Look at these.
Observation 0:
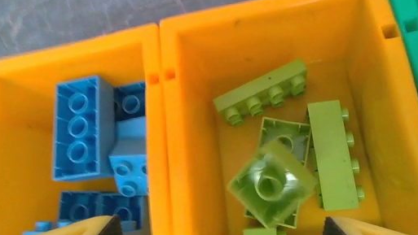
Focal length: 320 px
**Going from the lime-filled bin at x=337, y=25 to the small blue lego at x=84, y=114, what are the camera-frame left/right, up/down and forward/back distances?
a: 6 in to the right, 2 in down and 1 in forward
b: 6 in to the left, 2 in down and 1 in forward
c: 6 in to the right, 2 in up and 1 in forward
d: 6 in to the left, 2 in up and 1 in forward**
b

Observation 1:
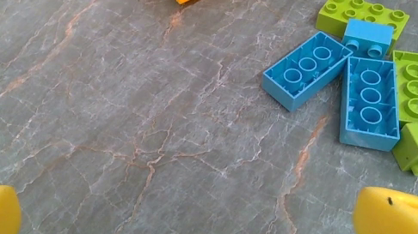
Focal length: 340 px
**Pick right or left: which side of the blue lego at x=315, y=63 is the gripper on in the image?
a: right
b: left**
b

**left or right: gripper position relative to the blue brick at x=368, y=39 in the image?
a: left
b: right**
a

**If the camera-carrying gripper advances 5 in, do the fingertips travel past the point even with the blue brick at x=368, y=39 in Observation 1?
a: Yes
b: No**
b

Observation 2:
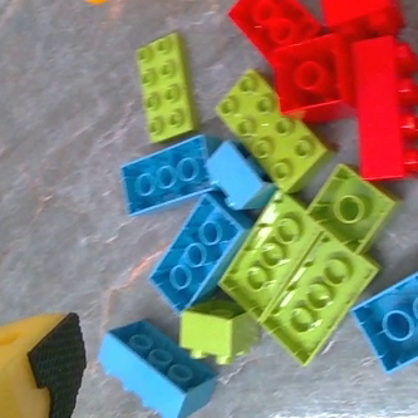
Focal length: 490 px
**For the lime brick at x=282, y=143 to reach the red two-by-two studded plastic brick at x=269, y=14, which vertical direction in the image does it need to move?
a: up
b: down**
a

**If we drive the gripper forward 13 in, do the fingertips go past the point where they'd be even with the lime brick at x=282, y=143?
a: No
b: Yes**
b

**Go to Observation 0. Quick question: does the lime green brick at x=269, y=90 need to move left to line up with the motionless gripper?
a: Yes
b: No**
a

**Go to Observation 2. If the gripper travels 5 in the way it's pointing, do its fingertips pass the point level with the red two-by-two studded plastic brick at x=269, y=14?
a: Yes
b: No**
b

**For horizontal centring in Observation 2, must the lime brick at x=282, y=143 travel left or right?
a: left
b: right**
a

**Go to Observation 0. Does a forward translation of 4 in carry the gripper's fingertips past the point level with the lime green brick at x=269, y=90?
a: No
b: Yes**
a

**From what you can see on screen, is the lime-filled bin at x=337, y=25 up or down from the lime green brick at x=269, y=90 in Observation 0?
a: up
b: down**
a

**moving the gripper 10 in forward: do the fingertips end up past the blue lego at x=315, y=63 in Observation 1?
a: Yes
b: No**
a

